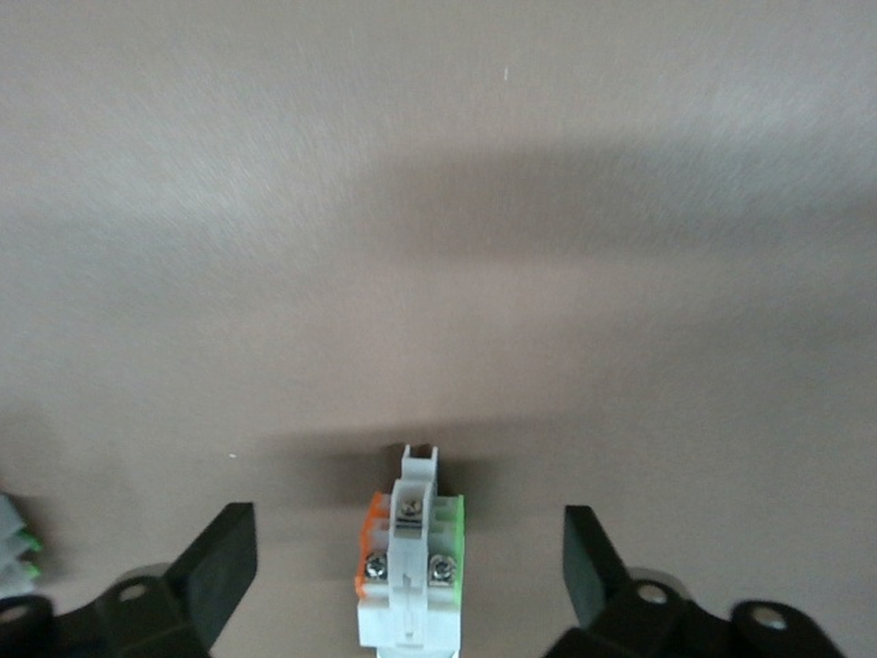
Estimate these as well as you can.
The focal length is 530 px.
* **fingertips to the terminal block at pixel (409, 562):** 17 mm.
